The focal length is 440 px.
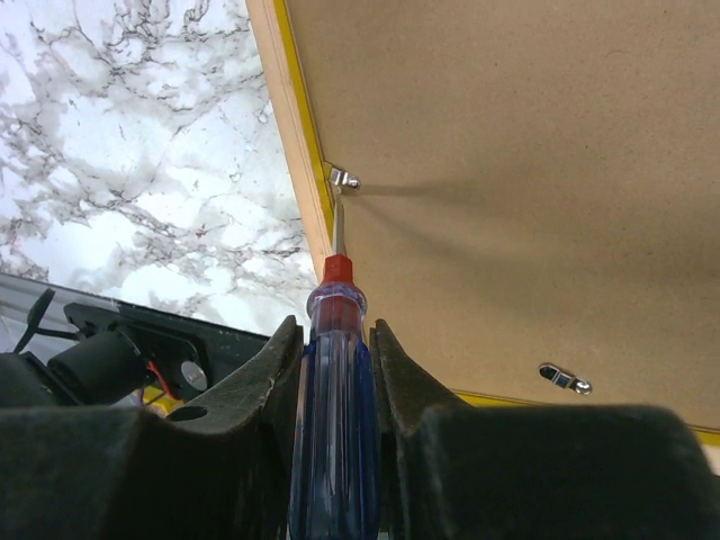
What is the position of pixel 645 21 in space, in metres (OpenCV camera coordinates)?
(0.090, -0.081, 0.140)

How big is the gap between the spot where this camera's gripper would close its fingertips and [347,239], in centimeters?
9.1

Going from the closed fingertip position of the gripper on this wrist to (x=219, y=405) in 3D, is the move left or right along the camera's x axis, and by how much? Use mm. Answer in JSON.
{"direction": "left", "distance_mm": 19}

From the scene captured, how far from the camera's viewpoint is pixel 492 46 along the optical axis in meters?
0.164

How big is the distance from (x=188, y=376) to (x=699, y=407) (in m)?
0.353

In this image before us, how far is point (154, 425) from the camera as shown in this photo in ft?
0.121

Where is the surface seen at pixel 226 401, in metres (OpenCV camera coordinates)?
(-0.025, 0.023, 0.080)

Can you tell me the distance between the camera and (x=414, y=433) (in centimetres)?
4.1

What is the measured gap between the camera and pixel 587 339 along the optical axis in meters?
0.191

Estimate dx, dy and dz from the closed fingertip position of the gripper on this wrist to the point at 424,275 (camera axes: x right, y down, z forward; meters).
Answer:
(0.036, -0.019, 0.069)

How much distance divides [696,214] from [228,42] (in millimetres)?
227

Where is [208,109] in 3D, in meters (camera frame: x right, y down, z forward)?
(-0.090, -0.095, 0.255)

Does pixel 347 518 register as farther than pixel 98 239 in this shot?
No

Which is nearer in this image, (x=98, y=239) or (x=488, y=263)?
(x=488, y=263)

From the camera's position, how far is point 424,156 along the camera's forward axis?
0.634ft

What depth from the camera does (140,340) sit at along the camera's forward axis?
0.394 meters

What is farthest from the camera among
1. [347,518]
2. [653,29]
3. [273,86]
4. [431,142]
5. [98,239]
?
[98,239]

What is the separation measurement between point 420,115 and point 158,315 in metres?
0.296

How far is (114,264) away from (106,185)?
76 mm

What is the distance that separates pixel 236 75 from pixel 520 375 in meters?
0.214

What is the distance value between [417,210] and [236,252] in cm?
14.3

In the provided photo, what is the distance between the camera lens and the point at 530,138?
6.68 inches

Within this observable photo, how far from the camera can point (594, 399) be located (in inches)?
7.91

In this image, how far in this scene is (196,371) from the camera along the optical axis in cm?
37.0

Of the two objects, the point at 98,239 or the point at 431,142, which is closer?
the point at 431,142

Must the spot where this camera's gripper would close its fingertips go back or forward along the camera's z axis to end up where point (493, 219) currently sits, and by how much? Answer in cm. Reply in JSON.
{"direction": "forward", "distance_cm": 4.1}

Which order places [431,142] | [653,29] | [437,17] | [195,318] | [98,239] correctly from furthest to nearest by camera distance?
[98,239] > [195,318] > [431,142] > [437,17] > [653,29]
